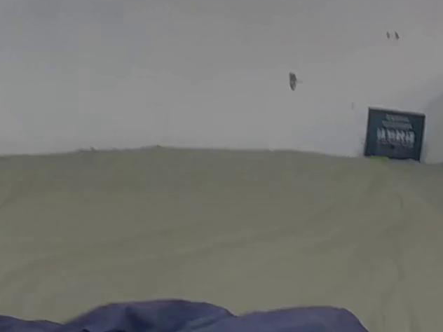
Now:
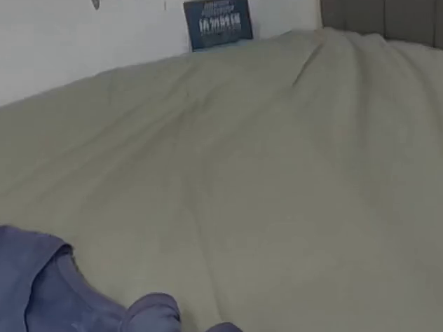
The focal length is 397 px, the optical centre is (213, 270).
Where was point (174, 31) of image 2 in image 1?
[354, 132]
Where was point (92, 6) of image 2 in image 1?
[288, 85]
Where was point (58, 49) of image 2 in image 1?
[245, 113]
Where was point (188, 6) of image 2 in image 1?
[372, 113]
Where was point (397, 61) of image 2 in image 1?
out of view
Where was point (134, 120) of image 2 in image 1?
[338, 221]
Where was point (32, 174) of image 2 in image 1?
[242, 240]
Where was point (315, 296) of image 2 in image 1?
out of view
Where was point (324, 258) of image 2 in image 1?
out of view
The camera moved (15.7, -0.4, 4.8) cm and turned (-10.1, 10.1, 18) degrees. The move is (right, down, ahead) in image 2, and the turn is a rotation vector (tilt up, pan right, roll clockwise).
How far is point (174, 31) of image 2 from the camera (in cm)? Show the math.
In image 1: (354, 132)
Lens distortion: too large to triangulate
Depth ≈ 95.8 cm
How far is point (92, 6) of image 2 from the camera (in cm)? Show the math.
In image 1: (288, 85)
Lens distortion: too large to triangulate
Depth ≈ 85.8 cm
